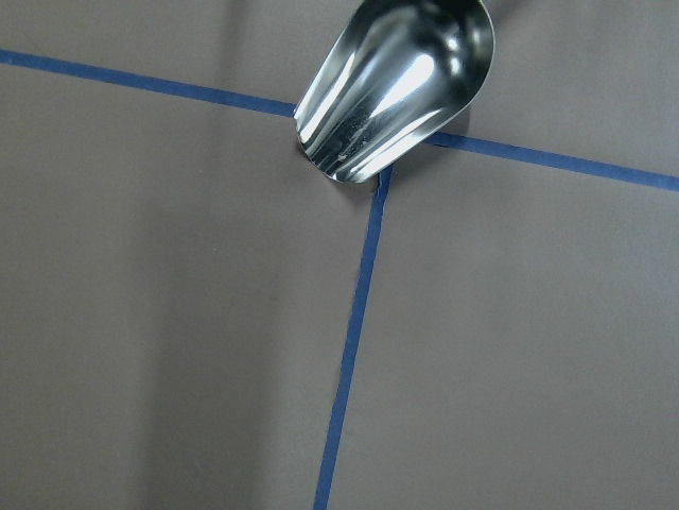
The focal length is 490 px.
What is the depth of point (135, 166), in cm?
36.3
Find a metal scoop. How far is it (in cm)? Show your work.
Position in the image: (408, 63)
Edges: (335, 44), (450, 119)
Size in pixels = √((450 − 335)² + (119 − 44)²) = 137 px
Real size ≈ 9.2 cm
Distance from the camera = focal length × real size / size in pixels = 490 × 9.2 / 137 = 32.9 cm
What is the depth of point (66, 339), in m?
0.365
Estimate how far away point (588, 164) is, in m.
0.359
